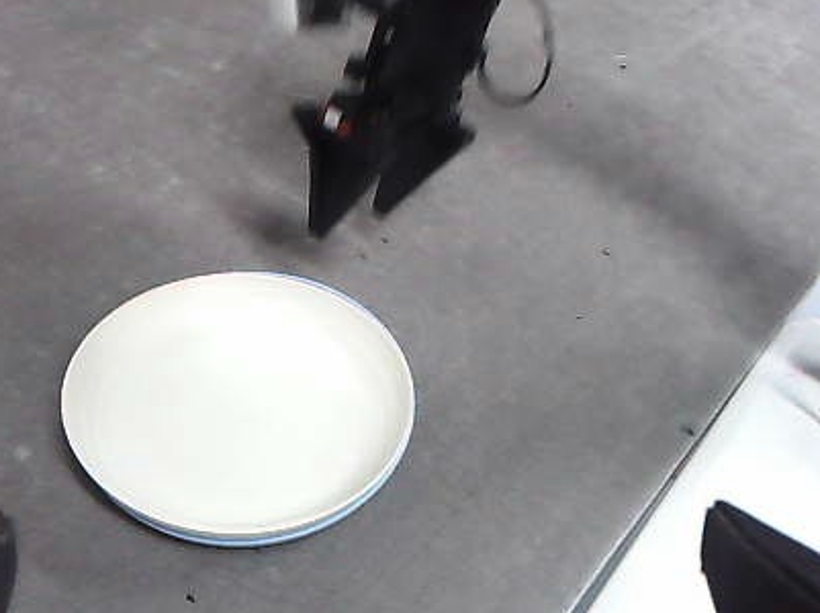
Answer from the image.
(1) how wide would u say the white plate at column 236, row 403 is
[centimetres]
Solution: Approx. 21.1 centimeters
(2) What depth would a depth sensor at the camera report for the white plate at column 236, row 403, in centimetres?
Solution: Approx. 57.1 centimeters
